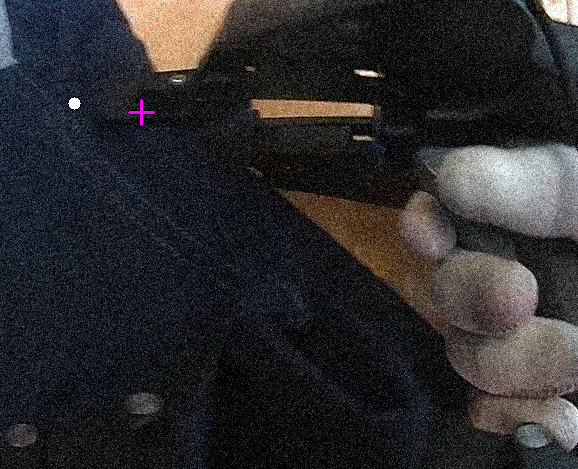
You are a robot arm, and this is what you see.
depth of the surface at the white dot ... 16.4 centimeters
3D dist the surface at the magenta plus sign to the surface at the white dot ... 3.6 centimeters
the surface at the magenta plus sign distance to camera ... 16.3 centimeters
